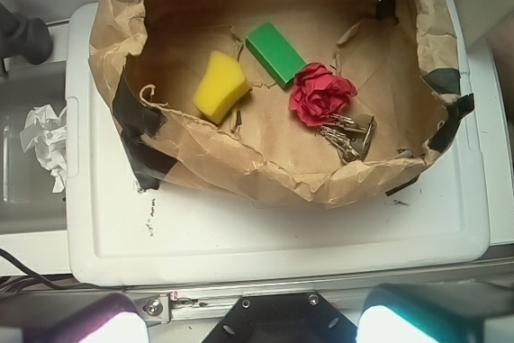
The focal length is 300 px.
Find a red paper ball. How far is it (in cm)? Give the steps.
Location: (320, 93)
Opposite edges: (297, 116), (337, 76)
Span in pixels = √((337 − 297)² + (116 − 76)²) = 57 px
Physical span ≈ 5.1 cm
Depth = focal length × physical span ÷ span in pixels = 300 × 5.1 ÷ 57 = 26.8 cm
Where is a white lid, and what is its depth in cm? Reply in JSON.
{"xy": [266, 234], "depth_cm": 28.6}
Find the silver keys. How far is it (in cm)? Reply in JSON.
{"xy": [347, 136], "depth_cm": 28.4}
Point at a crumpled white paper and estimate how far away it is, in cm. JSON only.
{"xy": [48, 139], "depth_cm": 32.1}
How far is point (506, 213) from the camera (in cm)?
28.2
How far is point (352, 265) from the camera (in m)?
0.282
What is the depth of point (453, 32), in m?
0.187
